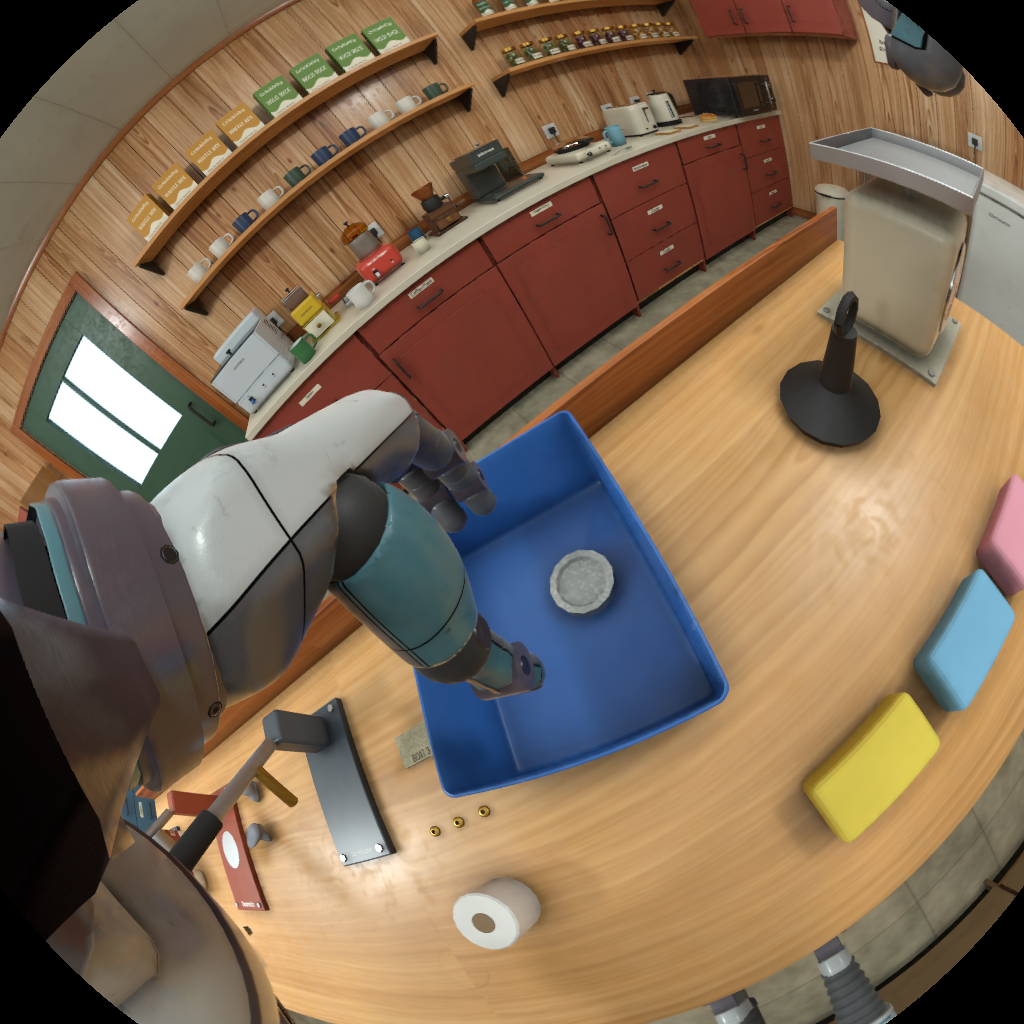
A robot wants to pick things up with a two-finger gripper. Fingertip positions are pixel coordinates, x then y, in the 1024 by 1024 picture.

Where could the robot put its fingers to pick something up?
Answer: [[469, 880], [533, 938]]

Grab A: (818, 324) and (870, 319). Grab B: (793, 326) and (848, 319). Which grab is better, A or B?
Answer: A

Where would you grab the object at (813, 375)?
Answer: [[824, 318], [860, 330]]

